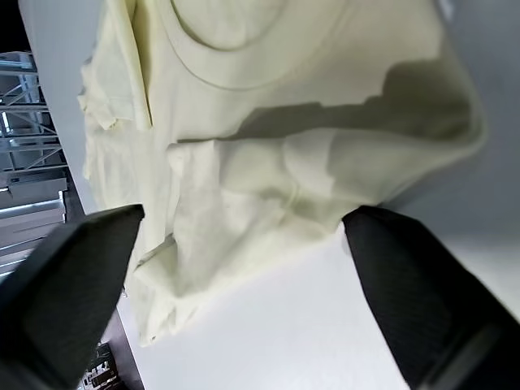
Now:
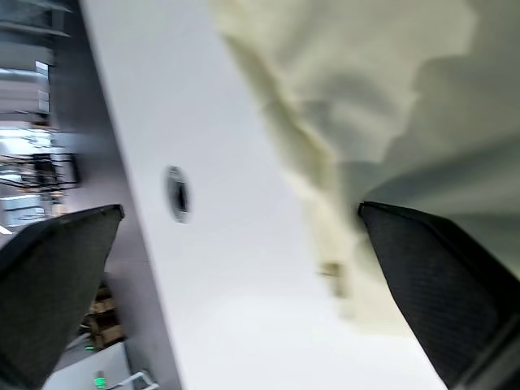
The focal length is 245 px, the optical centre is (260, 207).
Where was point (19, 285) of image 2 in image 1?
on the gripper
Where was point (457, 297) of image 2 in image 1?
on the gripper
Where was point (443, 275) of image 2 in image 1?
on the gripper
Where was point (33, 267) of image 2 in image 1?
on the gripper
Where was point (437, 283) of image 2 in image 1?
on the gripper
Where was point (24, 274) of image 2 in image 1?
on the gripper
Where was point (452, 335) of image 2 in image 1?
on the gripper
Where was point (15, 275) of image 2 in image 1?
on the gripper
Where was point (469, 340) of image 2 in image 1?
on the gripper
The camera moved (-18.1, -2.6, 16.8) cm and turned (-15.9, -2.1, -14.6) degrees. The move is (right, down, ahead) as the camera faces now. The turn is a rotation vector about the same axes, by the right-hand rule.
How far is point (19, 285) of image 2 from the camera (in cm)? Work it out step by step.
In image 1: it moves with the camera, so can't triangulate
Estimated depth ≈ 5.4 cm
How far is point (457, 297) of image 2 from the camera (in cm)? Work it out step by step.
In image 1: it moves with the camera, so can't triangulate
Estimated depth ≈ 5.6 cm
